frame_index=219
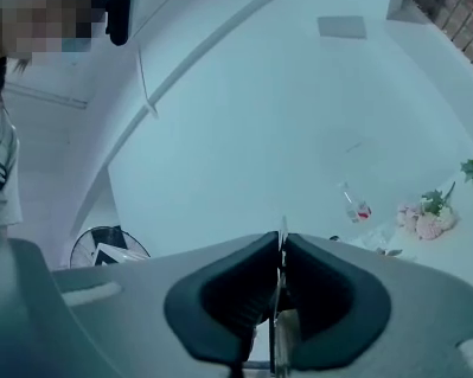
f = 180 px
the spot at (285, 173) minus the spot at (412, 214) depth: 49 centimetres
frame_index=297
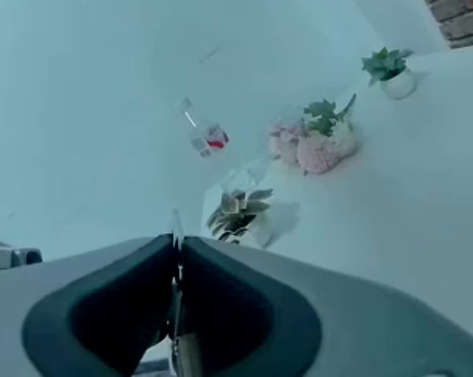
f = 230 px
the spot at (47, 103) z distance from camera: 61 centimetres
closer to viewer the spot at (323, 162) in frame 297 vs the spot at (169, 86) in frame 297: the spot at (323, 162) in frame 297
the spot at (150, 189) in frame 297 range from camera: 74 centimetres
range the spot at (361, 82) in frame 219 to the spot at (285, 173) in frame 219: 55 centimetres
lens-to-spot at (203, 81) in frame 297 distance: 64 centimetres
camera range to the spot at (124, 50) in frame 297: 58 centimetres
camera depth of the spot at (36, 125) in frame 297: 63 centimetres
